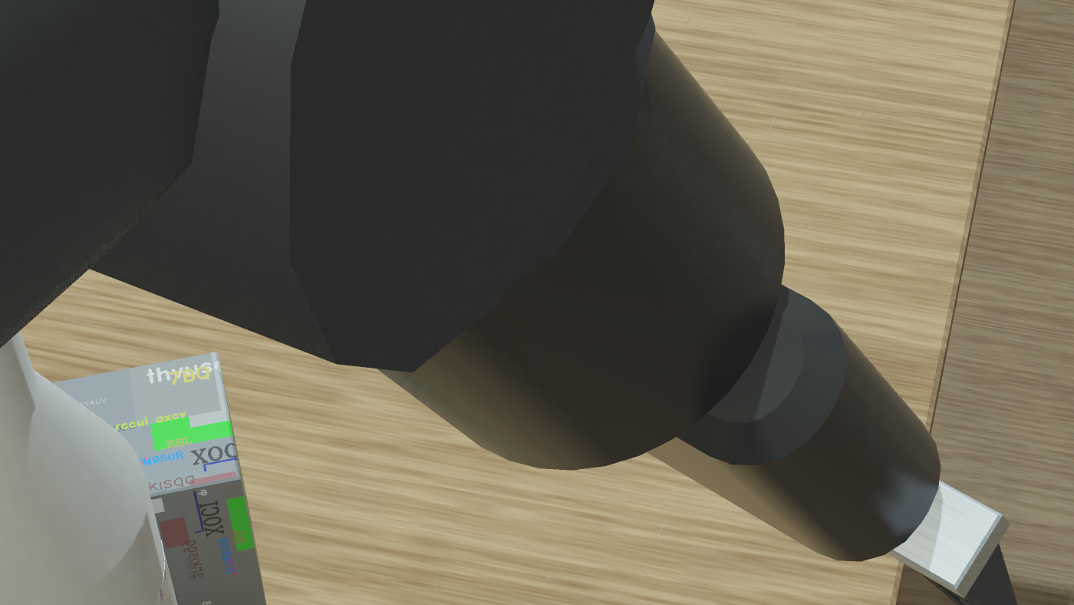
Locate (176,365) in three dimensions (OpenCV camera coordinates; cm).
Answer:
(-12.6, 2.2, 87.9)

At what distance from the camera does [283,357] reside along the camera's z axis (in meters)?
1.004

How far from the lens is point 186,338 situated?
101.2cm

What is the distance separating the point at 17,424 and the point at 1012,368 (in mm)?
1203

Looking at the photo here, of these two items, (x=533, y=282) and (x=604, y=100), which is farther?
(x=533, y=282)

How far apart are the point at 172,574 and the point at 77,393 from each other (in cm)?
7.1

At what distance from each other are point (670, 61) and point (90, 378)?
561mm

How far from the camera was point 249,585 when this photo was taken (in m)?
0.895

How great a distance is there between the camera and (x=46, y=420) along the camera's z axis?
2.271ft

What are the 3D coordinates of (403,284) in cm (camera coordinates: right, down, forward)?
(-1.4, -0.2, 26.1)

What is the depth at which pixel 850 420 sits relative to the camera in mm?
379

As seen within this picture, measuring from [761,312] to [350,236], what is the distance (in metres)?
0.136

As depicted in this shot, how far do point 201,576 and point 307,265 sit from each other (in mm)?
662

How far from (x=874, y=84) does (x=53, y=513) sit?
0.508m

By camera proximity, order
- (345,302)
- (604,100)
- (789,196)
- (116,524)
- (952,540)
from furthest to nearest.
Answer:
(789,196)
(116,524)
(952,540)
(604,100)
(345,302)

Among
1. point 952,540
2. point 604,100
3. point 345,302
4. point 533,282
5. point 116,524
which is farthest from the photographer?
point 116,524

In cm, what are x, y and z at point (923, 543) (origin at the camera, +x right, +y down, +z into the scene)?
(6.4, 4.0, 41.8)

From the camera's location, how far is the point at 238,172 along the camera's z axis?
23.0 cm

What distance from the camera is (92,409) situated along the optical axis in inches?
34.17

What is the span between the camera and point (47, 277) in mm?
206

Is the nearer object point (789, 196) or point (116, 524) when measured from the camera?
point (116, 524)

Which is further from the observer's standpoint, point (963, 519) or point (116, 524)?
point (116, 524)

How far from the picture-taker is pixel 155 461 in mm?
853
